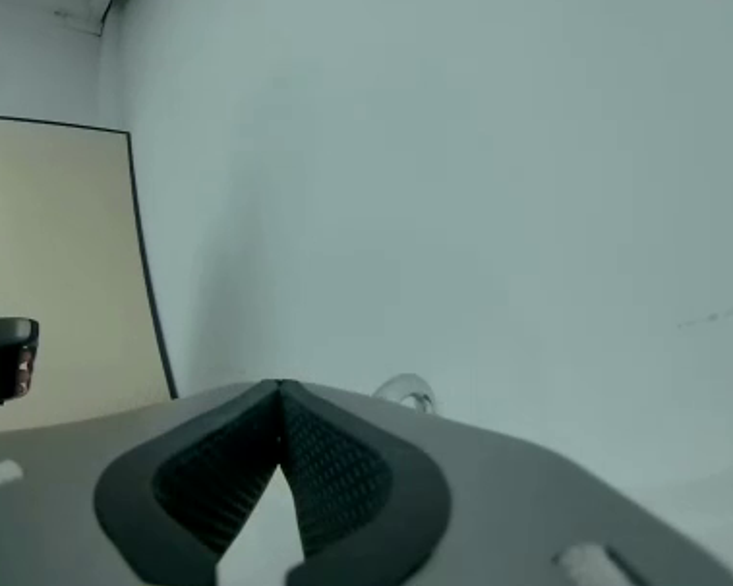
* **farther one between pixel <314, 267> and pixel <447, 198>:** Pixel <314, 267>
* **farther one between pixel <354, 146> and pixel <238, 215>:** Pixel <238, 215>
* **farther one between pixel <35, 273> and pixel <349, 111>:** Pixel <35, 273>
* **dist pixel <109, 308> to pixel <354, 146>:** 83.9 cm
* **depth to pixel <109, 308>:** 66.6 cm
